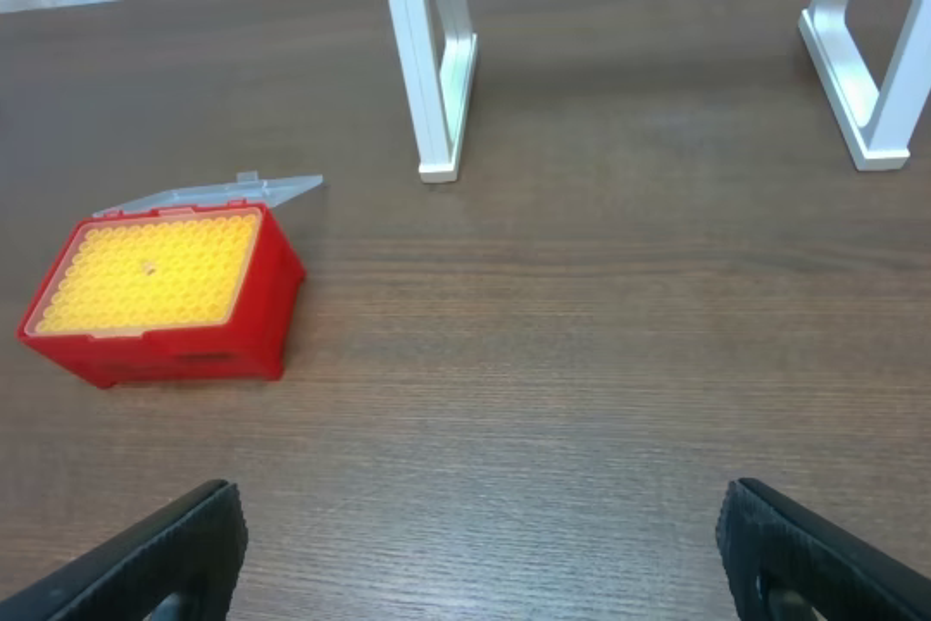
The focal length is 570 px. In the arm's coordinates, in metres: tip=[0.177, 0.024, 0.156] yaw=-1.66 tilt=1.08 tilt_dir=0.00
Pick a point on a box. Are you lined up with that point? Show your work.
Box: at (162, 302)
Where the gripper would land if lowered vertically: (538, 614)
Gap right in the image ≈ -0.190 m
Gap up in the image ≈ 0.137 m
Image right, in the arm's axes = (cos(yaw), sin(yaw)) = (cos(-1.66), sin(-1.66)) = (-0.089, -0.996)
Image up, in the arm's axes = (-sin(yaw), cos(yaw)) = (0.996, -0.089)
Move = gap right × image right + gap up × image up = -0.190 × (-0.089, -0.996) + 0.137 × (0.996, -0.089) = (0.153, 0.177) m
Target = tip + move = (0.177, 0.024) + (0.153, 0.177) = (0.330, 0.201) m
Distance to move = √(0.153² + 0.177²) = 0.234 m
Lined up (within 0.02 m)? 0.234 ≥ 0.02, so no
